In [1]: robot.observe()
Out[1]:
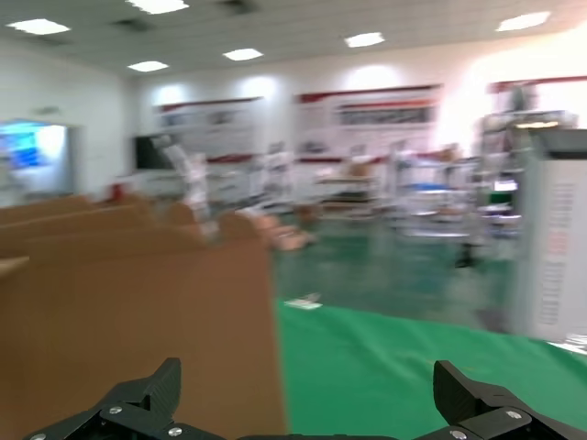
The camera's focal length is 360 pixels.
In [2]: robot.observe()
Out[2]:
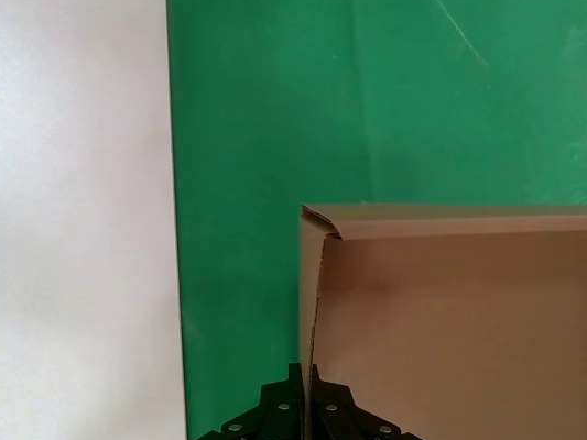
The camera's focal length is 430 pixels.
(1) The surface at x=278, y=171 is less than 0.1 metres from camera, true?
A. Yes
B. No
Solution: B.
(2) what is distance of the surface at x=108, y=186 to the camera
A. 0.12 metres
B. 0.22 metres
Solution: B.
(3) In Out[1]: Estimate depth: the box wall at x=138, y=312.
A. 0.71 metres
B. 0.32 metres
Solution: B.
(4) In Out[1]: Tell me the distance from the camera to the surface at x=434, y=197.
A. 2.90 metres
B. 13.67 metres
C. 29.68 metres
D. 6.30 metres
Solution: A.
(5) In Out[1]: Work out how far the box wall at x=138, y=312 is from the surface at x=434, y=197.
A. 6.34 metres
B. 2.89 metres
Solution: B.
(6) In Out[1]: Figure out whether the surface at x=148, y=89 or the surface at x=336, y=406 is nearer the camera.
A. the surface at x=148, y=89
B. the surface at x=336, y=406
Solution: B.
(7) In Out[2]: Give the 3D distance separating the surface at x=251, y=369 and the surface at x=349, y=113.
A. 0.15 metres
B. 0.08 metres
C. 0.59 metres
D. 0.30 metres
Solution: A.
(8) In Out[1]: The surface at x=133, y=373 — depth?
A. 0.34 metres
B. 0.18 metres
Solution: A.
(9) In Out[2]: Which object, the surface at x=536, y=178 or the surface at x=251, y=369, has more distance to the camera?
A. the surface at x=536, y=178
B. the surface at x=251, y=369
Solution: A.
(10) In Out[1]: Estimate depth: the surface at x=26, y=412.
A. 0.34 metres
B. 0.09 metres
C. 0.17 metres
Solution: A.
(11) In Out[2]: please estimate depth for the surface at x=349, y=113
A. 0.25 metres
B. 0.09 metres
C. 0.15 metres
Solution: A.
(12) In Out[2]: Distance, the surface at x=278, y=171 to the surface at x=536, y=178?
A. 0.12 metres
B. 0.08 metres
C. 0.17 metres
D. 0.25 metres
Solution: C.
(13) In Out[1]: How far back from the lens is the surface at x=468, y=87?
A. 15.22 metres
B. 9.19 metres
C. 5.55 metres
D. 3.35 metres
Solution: D.
